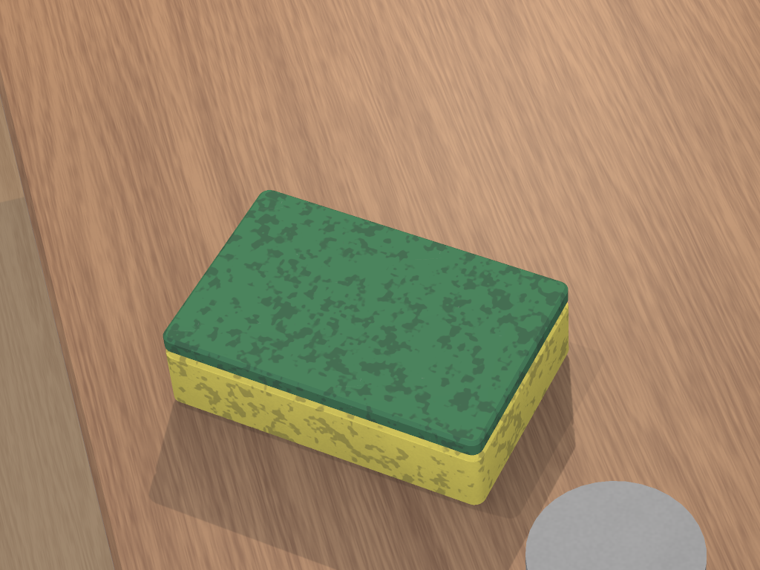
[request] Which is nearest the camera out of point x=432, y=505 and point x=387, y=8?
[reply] Point x=432, y=505.
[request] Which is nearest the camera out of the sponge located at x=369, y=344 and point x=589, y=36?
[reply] The sponge located at x=369, y=344.
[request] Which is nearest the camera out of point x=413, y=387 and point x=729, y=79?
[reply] Point x=413, y=387.
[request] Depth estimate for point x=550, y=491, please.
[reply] 72.8 centimetres.
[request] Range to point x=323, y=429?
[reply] 73.1 centimetres.
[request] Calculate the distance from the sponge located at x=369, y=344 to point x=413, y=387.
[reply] 2.0 centimetres.
